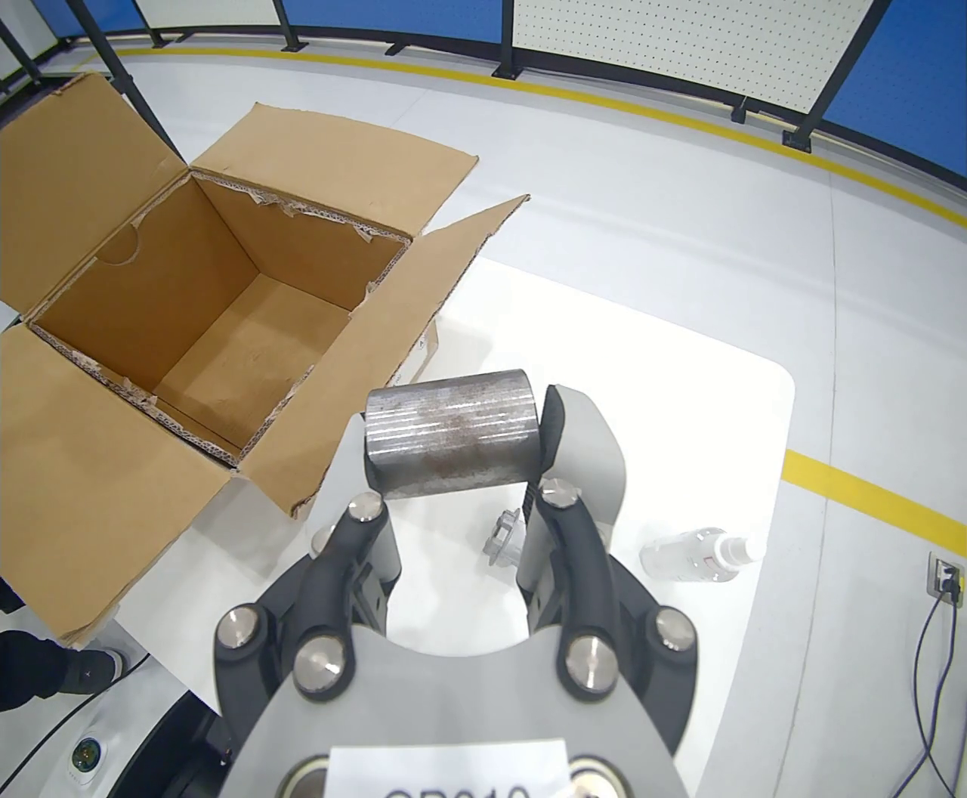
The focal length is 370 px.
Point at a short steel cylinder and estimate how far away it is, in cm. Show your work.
Position in the image: (461, 433)
Opposite edges: (365, 446), (537, 423)
Size in pixels = sqrt((537 - 365)**2 + (446 - 423)**2) = 174 px
True size ~ 4.8 cm
Distance = focal length * true size / size in pixels = 370 * 4.8 / 174 = 10.2 cm
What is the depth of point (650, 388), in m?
0.414
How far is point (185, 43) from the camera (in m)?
2.377
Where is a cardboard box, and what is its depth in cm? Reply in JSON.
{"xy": [213, 317], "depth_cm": 48.4}
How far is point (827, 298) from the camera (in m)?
1.217
